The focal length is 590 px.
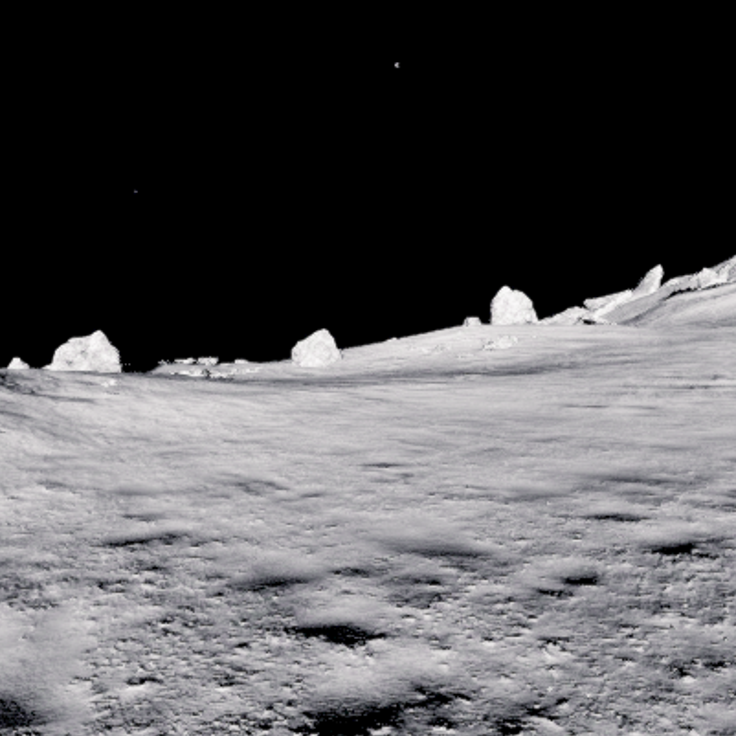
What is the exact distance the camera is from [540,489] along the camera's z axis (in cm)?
840

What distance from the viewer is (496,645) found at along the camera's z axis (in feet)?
13.9

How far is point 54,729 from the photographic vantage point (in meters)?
3.27

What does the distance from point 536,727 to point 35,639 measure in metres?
3.66

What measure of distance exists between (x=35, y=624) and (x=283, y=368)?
34.3 m

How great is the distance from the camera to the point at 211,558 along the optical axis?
6.01 meters

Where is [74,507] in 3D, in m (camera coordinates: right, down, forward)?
(-4.08, 1.96, 7.85)

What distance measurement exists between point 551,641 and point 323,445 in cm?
792

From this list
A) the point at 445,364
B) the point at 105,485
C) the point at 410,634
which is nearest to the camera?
the point at 410,634

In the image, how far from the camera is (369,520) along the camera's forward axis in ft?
23.7

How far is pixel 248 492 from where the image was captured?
8704mm

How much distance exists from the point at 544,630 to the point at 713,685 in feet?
3.64

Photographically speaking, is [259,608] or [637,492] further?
[637,492]

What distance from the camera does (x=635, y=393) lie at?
59.5ft

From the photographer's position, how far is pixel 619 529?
6.64 metres

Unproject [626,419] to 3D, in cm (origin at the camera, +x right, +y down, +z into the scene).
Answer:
(599, 126, 1401)

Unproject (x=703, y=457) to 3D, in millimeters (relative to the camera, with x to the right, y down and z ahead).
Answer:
(5511, 1527, 9960)

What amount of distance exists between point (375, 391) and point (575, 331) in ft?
81.1

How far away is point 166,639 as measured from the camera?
4.31 meters

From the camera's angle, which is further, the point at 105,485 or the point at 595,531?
the point at 105,485

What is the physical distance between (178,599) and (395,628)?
6.41 feet

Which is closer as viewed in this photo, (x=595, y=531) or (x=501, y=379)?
(x=595, y=531)

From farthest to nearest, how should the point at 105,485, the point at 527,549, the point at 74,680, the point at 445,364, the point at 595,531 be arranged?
the point at 445,364
the point at 105,485
the point at 595,531
the point at 527,549
the point at 74,680
